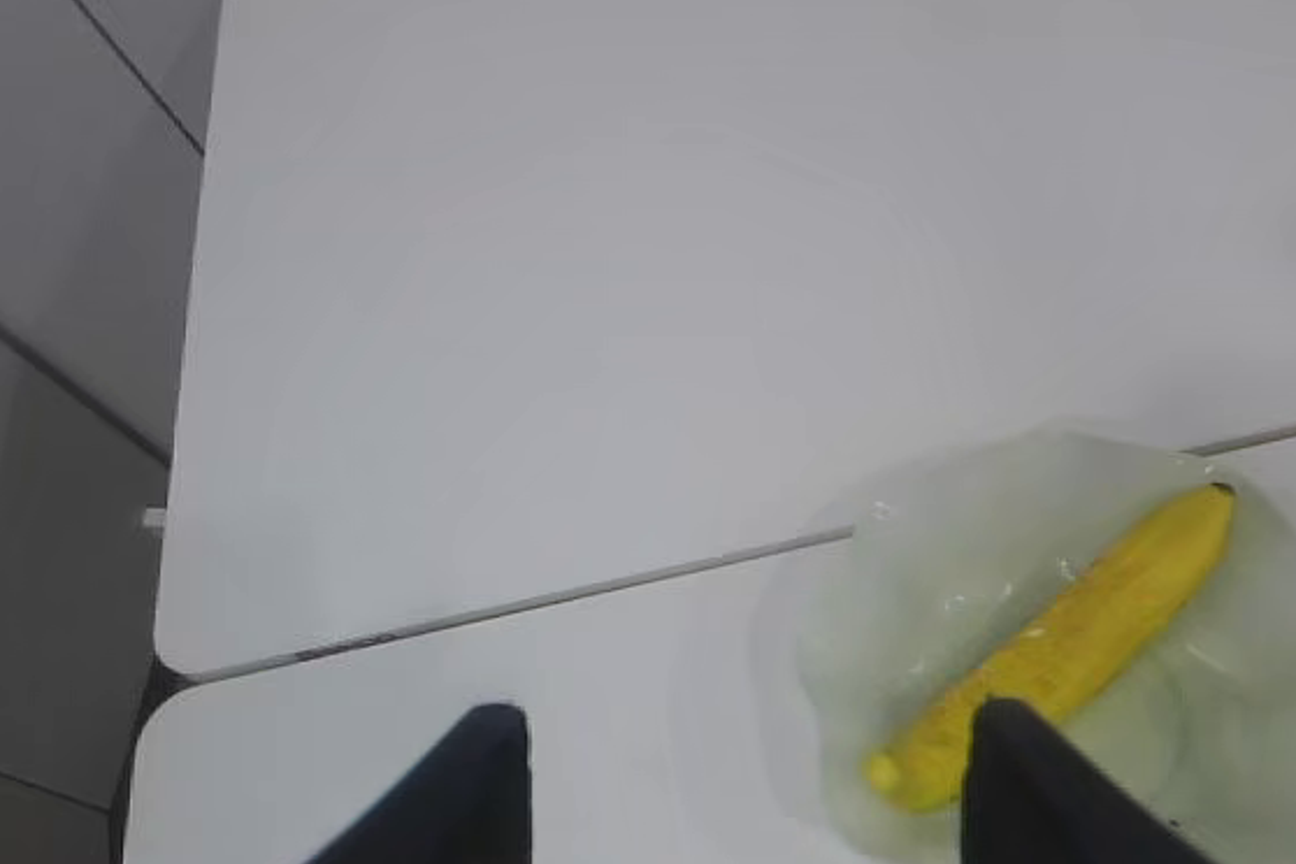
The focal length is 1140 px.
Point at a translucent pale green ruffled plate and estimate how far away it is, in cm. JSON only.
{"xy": [1246, 730], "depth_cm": 46.5}
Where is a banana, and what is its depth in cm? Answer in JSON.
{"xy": [1097, 625], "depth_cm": 46.3}
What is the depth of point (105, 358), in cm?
129.3
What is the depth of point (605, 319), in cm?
65.0
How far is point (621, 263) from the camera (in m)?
0.668
